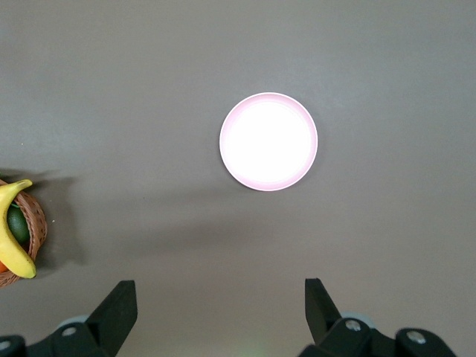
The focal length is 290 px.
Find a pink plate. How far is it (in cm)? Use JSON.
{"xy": [268, 141], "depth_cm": 59.2}
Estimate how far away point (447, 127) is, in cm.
58.4
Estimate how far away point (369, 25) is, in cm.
56.2
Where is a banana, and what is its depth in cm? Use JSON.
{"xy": [6, 233], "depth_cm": 53.7}
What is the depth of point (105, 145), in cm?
61.2
